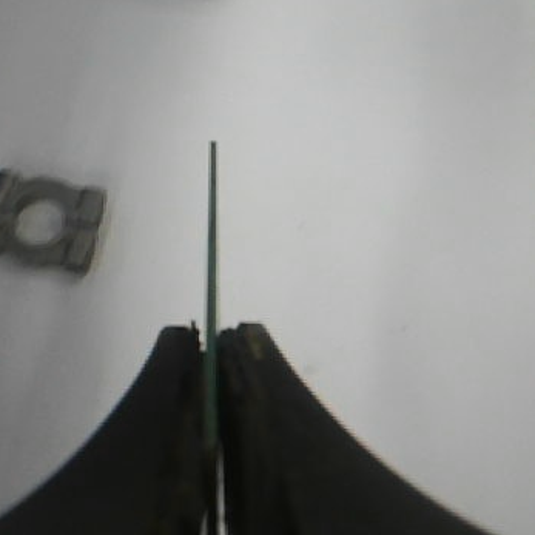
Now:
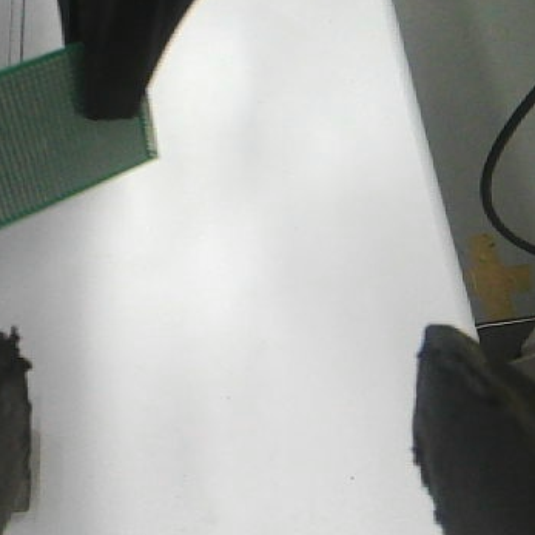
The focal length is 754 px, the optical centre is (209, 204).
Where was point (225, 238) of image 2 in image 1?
[337, 87]
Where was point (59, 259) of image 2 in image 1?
[168, 59]
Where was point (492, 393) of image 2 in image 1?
on the gripper
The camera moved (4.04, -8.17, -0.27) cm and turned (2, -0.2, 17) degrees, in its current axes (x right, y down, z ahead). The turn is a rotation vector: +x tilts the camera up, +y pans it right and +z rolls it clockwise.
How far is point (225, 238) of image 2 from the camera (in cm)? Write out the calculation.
In image 1: (337, 87)
Lens distortion: small
With the camera's turn undone = (337, 87) rotated by (-2, 0.2, -17) degrees = (303, 81)
Shift in y = 81 - 238 = -157 px
Pixels from centre = 81 - 204 = -123 px
Depth = (focal length * move down - pixels from centre * move ahead) / shift = (754 * (-8.17) - (-123) * (-0.27)) / (-157) = (-6160.18 - 33.21) / (-157) = -6193.39 / (-157) = 39.4 cm
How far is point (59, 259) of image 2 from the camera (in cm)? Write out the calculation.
In image 1: (168, 59)
Lens distortion: small
With the camera's turn undone = (168, 59) rotated by (-2, 0.2, -17) degrees = (134, 104)
Shift in y = 104 - 259 = -155 px
Pixels from centre = 104 - 204 = -100 px
Depth = (focal length * move down - pixels from centre * move ahead) / shift = (754 * (-8.17) - (-100) * (-0.27)) / (-155) = (-6160.18 - 27) / (-155) = -6187.18 / (-155) = 39.9 cm
